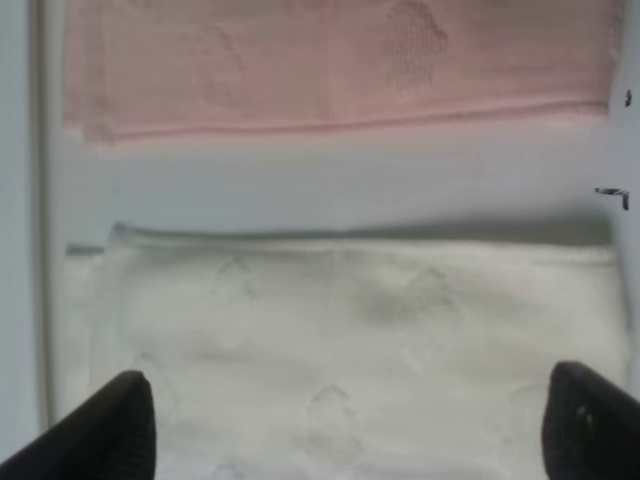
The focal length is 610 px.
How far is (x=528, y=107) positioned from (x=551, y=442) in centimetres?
16.6

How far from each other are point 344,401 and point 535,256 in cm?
10.2

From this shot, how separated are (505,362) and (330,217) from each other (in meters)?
0.094

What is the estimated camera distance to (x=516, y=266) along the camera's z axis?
24.7 centimetres

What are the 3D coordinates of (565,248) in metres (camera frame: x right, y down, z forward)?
(0.098, 0.005, 0.243)

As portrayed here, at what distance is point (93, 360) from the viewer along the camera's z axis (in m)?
0.302

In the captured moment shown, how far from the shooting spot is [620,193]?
0.790 feet

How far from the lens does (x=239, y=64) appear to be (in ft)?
0.893

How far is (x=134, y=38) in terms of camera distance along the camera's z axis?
284 mm

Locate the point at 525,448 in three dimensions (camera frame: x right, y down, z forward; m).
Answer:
(0.083, 0.086, 0.249)

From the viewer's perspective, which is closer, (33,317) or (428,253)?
(428,253)

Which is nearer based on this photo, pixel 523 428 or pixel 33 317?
pixel 523 428

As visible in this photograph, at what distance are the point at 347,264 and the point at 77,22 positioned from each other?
173 millimetres

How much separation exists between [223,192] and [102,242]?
2.67 inches

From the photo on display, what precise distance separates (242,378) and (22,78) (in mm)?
183

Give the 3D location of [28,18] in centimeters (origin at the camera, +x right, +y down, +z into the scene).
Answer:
(-14.2, -10.7, 30.1)

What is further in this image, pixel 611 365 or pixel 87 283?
pixel 87 283

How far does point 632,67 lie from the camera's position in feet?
0.777

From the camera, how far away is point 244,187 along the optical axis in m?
0.275

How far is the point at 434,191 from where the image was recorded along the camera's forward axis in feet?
0.829

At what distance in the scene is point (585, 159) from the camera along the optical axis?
0.791 feet
